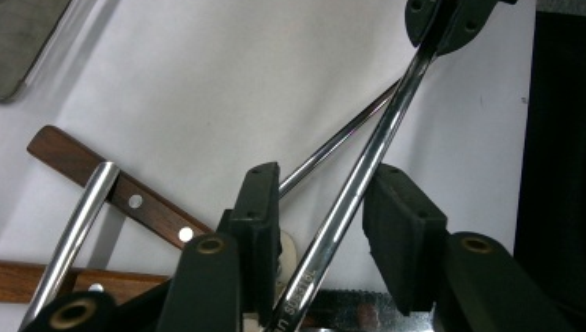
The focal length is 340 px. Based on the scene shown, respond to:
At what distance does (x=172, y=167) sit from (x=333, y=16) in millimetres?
113

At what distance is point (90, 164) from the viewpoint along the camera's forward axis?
0.149 metres

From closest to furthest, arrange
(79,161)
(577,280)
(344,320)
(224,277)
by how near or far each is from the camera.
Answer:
1. (224,277)
2. (344,320)
3. (79,161)
4. (577,280)

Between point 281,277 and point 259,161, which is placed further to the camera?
point 259,161

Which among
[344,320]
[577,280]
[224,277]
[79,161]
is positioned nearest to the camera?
[224,277]

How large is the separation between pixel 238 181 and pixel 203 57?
70 millimetres

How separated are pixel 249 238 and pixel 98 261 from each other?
0.348ft

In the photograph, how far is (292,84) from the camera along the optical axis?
0.168 m

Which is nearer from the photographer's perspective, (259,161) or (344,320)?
(344,320)

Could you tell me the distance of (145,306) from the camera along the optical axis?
6.3cm

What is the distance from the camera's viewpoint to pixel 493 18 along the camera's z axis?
175 mm

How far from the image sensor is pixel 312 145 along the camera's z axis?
0.158 meters

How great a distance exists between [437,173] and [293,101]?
0.242ft

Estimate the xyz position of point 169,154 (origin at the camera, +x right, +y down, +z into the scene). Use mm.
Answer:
(-58, -5, 160)

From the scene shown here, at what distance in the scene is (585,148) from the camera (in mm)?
196

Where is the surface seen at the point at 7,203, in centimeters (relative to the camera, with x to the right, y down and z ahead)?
(-13.1, 1.7, 15.6)

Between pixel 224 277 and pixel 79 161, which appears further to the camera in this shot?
pixel 79 161

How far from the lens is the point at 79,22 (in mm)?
187

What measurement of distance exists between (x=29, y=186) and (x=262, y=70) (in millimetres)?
123

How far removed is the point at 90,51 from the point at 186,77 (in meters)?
0.057

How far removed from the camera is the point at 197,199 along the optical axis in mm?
152

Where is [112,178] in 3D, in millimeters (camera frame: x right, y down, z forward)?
(-77, 5, 145)

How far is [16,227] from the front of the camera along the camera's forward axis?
0.152m
